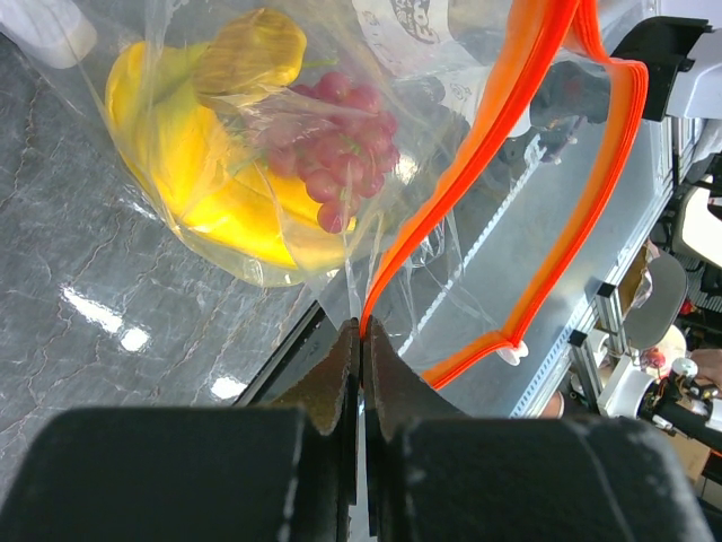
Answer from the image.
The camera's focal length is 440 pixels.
Input: Tell me the depth offset from the spot at (396,381) to the spot at (114,243). I need it in millimetres. Number only.
Output: 176
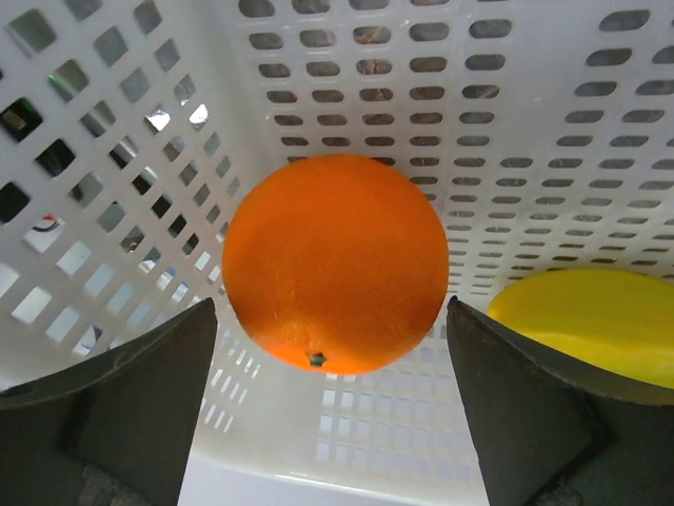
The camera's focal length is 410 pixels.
Input: Tell me the depth offset from the spot at (573,111) to the spot at (621,283). I need it in millimetres. Number only.
Output: 53
